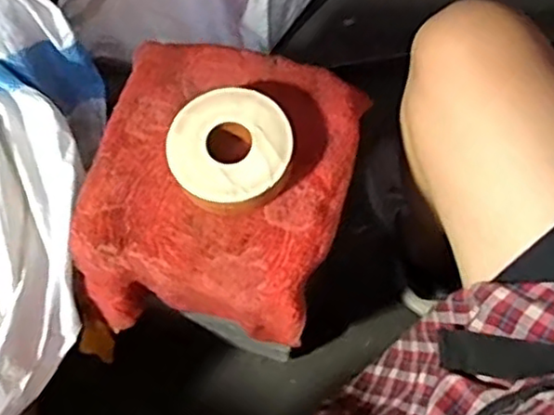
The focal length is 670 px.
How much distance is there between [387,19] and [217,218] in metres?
0.623

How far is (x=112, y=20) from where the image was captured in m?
0.961

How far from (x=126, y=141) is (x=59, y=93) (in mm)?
152

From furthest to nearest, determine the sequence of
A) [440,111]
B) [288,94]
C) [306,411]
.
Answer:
[306,411] → [288,94] → [440,111]

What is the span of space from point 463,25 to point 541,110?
0.086 meters

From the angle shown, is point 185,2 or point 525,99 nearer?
point 525,99

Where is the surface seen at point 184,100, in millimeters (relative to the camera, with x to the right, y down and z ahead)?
(-81, -95, 583)

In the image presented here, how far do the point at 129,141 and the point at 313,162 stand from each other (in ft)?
0.520

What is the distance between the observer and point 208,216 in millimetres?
541

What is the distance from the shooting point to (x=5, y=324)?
0.553m

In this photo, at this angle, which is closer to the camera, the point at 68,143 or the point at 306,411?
the point at 68,143

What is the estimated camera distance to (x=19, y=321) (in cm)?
56.3

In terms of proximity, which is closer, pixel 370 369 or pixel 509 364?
pixel 509 364

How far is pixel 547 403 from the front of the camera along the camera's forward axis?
0.435 m

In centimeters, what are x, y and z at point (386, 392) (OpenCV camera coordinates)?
(10.8, 18.3, 67.5)

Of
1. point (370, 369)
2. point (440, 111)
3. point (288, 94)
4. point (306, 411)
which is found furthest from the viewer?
point (306, 411)

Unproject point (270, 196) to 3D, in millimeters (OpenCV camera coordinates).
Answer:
(-5, -10, 546)

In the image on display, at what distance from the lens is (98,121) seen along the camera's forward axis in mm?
717

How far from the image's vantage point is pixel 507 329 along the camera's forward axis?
0.495m

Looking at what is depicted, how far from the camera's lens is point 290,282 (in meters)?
0.523

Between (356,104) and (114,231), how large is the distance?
0.235m

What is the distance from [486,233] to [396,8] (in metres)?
0.610

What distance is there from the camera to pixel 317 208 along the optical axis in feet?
1.778
